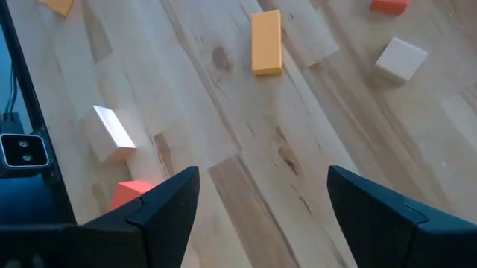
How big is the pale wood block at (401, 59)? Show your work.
Actual size: about 3.2 cm
Edges: (389, 77), (411, 45)
Apparent size = sqrt((411 - 389)^2 + (77 - 45)^2) = 39 px
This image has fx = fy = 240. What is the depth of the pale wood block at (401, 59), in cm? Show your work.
Distance = focal length * actual size / apparent size = 240 * 3.2 / 39 = 19.7 cm
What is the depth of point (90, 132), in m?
0.266
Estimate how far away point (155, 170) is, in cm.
27.2
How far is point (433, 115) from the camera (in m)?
0.211
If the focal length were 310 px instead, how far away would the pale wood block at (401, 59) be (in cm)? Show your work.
Distance = focal length * actual size / apparent size = 310 * 3.2 / 39 = 25.4 cm
